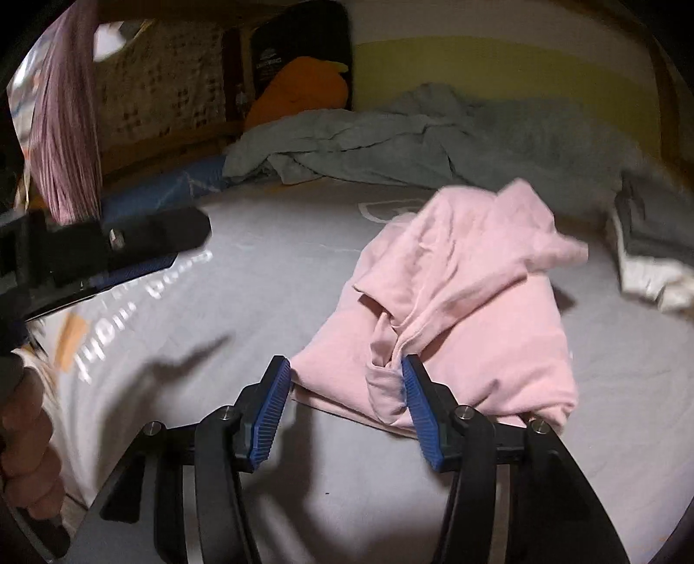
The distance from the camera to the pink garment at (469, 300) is 12.0 centimeters.
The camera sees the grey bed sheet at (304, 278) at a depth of 23.8 centimeters.
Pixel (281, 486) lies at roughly 9.5 centimeters from the camera.
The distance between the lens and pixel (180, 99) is 72.0 centimeters.
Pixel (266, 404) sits 8.0 centimeters from the camera.
